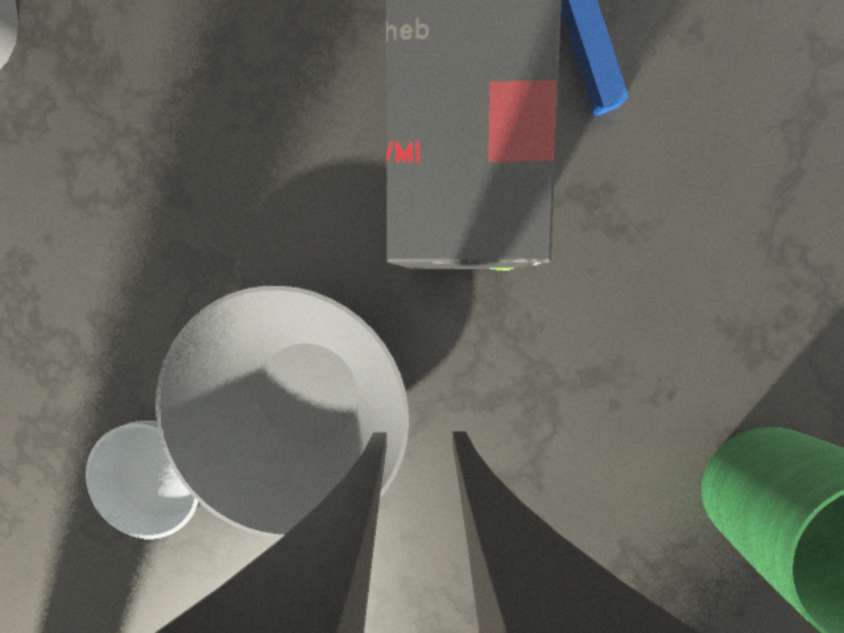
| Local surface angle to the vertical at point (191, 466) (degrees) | 33° |
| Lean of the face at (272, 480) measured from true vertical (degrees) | 42° |
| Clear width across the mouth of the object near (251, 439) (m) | 0.106 m |
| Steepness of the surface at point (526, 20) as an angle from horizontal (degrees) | 0° |
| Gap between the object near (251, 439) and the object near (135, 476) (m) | 0.020 m |
